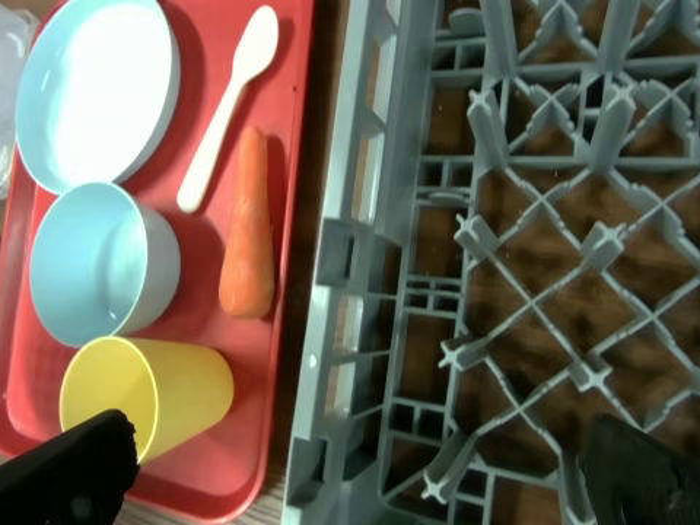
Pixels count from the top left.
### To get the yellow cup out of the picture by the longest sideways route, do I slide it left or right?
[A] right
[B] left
A

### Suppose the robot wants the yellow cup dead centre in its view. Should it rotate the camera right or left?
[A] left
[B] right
A

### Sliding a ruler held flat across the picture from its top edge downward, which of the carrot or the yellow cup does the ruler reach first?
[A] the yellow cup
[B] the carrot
B

